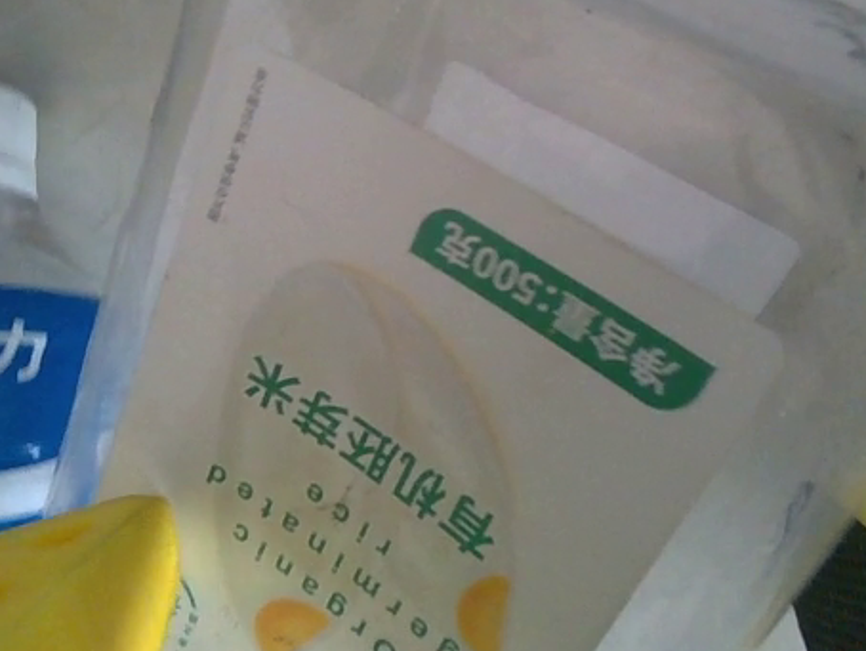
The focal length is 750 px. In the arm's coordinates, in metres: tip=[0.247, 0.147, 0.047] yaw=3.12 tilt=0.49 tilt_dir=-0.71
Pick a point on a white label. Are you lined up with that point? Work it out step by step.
White label: at (428, 415)
Spot straight below the gripper: (483, 529)
Error right in the picture ≈ 0.001 m
Error up in the picture ≈ 0.021 m
Picture right, in the arm's axes = (cos(yaw), sin(yaw)) = (cos(3.12), sin(3.12)) = (-1.000, 0.022)
Picture up, in the arm's axes = (-sin(yaw), cos(yaw)) = (-0.022, -1.000)
Move = error right · picture right + error up · picture up = 0.001 · (-1.000, 0.022) + 0.021 · (-0.022, -1.000) = (-0.001, -0.021) m
Goal = tip + move = (0.247, 0.147) + (-0.001, -0.021) = (0.246, 0.126) m
Distance to move = √((-0.001)² + (-0.021)²) = 0.021 m
Lined up (within 0.02 m)? 0.021 ≥ 0.02, so no
